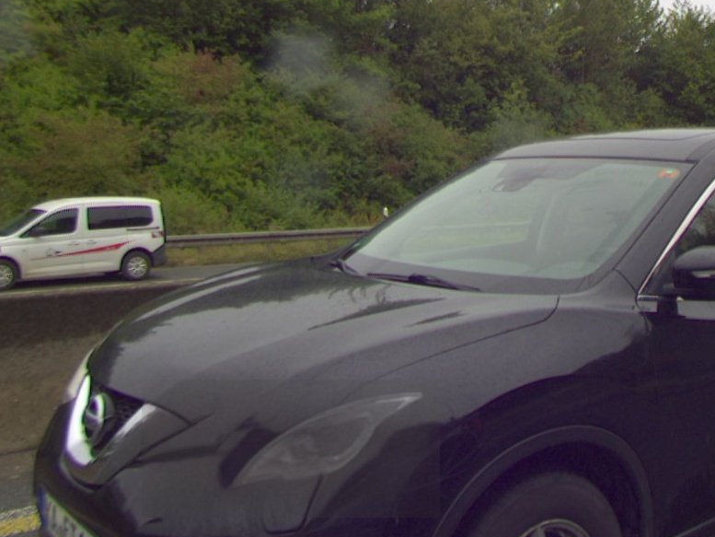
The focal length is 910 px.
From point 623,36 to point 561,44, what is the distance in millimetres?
4002

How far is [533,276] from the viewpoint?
4488mm

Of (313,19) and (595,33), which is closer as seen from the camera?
(313,19)

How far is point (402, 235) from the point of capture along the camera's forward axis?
13.0ft

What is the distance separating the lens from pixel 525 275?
4.42 meters

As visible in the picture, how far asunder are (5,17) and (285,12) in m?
9.87

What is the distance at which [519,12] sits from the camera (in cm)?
4356

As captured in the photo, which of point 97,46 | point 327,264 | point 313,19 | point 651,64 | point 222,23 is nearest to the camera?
point 327,264

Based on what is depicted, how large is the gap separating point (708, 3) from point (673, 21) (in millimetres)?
5179

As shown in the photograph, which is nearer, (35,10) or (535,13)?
(35,10)

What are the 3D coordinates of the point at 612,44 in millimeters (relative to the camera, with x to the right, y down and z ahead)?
(14036, -11768, 48147)

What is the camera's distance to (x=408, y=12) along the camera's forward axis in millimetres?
41207

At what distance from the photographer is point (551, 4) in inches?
1749

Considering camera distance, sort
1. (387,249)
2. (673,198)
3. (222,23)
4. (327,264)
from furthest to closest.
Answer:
(222,23), (387,249), (327,264), (673,198)

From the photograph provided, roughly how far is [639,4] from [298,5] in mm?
27593

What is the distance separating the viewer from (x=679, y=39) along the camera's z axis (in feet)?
166

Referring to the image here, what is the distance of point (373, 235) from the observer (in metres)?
3.89

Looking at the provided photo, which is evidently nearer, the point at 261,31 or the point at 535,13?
the point at 261,31

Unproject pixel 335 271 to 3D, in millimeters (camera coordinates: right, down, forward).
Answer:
(-76, 7, 3710)

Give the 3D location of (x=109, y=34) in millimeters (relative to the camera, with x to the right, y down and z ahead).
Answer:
(-8027, -7452, 30939)

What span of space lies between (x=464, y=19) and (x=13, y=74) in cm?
1937

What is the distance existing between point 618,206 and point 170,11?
1322 inches

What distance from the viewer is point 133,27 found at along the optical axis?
110ft
